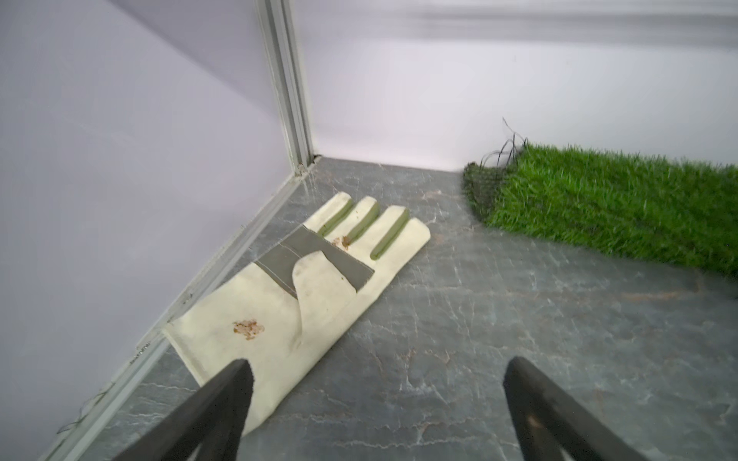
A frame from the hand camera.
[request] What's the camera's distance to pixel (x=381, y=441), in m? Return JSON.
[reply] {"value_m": 0.176}
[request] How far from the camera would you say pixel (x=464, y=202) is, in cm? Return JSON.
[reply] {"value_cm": 36.5}
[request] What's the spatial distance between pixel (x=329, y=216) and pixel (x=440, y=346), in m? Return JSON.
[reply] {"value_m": 0.192}
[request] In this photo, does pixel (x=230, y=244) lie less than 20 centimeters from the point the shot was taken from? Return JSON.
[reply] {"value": false}
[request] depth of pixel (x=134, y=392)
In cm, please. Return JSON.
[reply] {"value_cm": 20.0}
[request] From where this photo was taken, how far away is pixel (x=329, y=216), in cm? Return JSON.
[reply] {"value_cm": 33.3}
